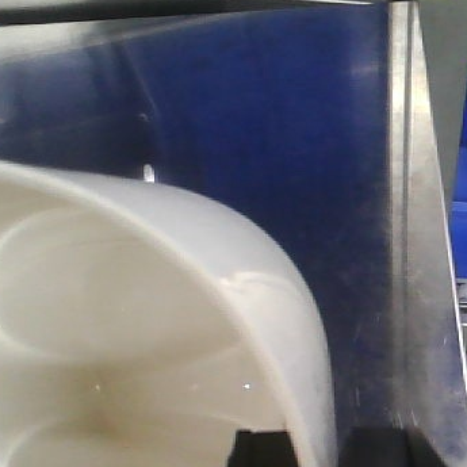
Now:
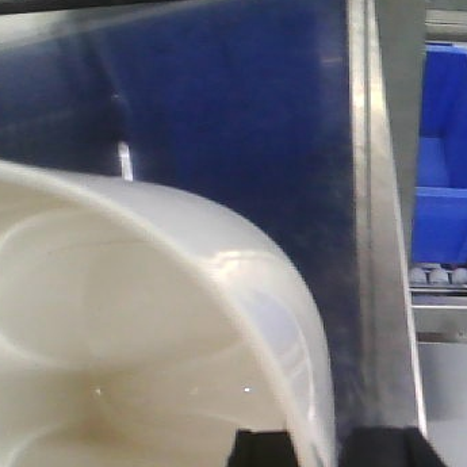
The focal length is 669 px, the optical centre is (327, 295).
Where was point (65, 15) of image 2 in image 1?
[98, 25]
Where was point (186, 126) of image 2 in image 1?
[218, 144]
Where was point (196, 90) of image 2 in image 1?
[230, 105]
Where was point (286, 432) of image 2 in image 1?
on the gripper
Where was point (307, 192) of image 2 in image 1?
[343, 219]
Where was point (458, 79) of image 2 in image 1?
out of view
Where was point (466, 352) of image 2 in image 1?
out of view
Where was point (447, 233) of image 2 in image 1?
out of view
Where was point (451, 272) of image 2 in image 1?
out of view
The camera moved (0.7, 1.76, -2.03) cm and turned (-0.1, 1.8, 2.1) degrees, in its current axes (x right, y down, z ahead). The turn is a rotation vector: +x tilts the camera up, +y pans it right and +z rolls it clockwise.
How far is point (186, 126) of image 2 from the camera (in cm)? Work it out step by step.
In image 1: (218, 144)
Lens distortion: small
Corrected for the turn = (218, 144) rotated by (0.1, -1.8, -2.1) degrees = (191, 146)
Disparity in y = 146 - 126 = 20 px
Pixels from centre = 146 - 295 = -149 px
Depth = (focal length * move down - pixels from centre * move ahead) / disparity = (669 * 1.76 - (-149) * (-2.03)) / 20 = (1177.44 - 302.47) / 20 = 874.97 / 20 = 43.7 cm
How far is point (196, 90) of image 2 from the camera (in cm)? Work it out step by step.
In image 1: (230, 105)
Lens distortion: small
Corrected for the turn = (230, 105) rotated by (0.1, -1.8, -2.1) degrees = (201, 107)
Disparity in y = 107 - 90 = 17 px
Pixels from centre = 107 - 295 = -188 px
Depth = (focal length * move down - pixels from centre * move ahead) / disparity = (669 * 1.76 - (-188) * (-2.03)) / 17 = (1177.44 - 381.64) / 17 = 795.8 / 17 = 46.8 cm
